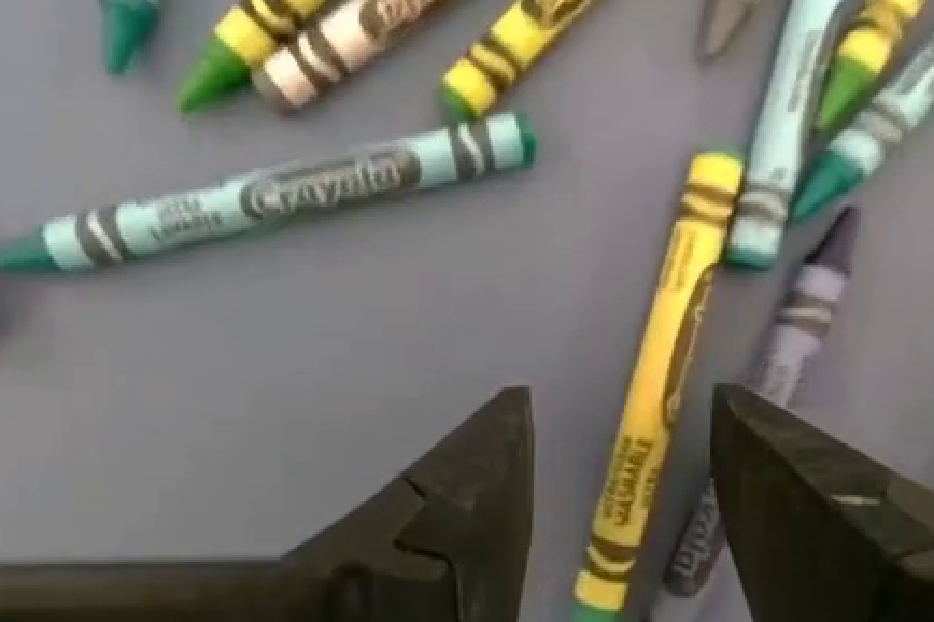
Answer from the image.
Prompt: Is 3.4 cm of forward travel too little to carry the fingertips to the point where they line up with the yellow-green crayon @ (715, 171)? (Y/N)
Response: N

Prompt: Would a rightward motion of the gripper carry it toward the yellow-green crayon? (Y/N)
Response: Y

